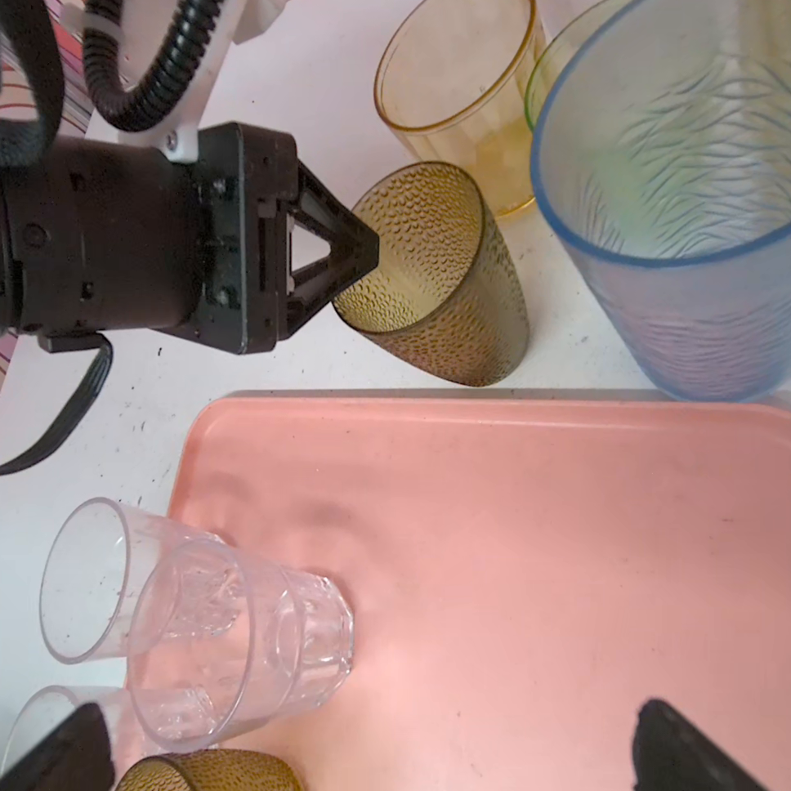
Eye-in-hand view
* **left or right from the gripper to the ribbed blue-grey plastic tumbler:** Right.
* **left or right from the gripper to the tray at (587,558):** Right.
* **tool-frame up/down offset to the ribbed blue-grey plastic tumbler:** 8.8 cm up.
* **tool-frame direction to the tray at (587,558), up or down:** Down.
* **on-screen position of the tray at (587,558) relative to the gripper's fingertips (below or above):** Above.
